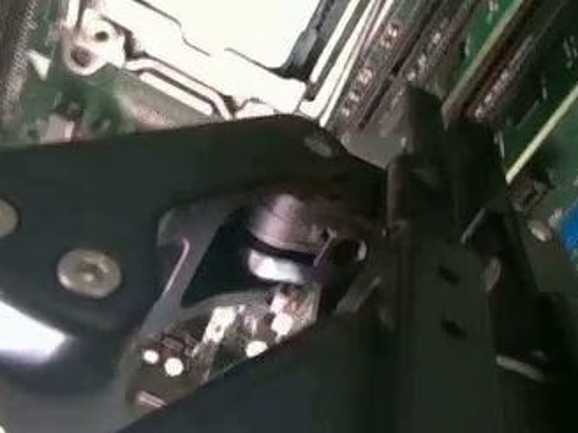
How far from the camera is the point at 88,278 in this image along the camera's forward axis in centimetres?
7.7

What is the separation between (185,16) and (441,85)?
0.219 feet

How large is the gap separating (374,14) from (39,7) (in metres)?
0.09

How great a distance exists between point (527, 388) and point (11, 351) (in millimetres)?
62

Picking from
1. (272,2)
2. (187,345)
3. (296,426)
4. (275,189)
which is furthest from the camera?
(187,345)

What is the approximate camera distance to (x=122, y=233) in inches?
3.32

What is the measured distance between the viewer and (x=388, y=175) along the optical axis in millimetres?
126

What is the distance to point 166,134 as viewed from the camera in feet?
0.34

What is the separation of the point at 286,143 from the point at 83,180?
0.118 feet

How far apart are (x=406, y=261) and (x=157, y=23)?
112mm

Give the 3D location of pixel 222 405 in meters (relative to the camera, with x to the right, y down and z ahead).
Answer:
(-0.006, 0.019, 0.073)

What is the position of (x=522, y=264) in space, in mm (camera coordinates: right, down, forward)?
(39, 8, 113)

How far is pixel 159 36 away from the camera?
18.2 centimetres

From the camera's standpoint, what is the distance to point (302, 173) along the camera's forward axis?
11.0 centimetres

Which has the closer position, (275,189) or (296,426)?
(296,426)

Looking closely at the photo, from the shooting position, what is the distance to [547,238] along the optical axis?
12.5 centimetres

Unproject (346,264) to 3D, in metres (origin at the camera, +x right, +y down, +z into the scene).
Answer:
(0.010, 0.008, 0.116)

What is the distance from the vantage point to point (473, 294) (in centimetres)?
9.2

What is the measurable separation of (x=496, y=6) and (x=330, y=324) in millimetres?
103

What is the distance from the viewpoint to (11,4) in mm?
193

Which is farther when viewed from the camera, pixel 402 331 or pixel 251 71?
pixel 251 71

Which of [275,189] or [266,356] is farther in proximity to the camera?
[275,189]

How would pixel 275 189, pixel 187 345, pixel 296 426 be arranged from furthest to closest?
1. pixel 187 345
2. pixel 275 189
3. pixel 296 426
